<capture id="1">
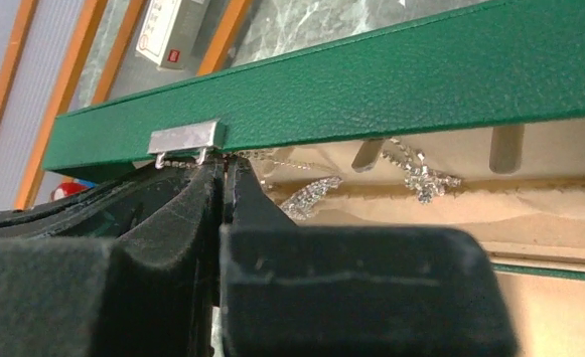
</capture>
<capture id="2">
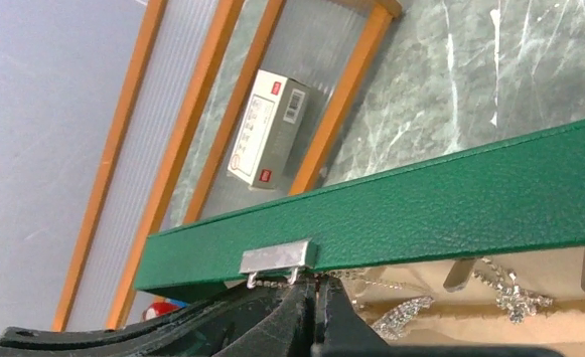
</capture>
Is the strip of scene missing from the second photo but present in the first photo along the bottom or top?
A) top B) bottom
B)
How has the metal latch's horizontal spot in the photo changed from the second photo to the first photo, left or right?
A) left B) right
A)
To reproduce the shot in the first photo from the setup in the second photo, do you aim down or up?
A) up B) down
B)
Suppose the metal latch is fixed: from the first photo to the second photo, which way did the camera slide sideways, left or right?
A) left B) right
A)
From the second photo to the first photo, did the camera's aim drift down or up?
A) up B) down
B)
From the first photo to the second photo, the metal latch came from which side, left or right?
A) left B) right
A)
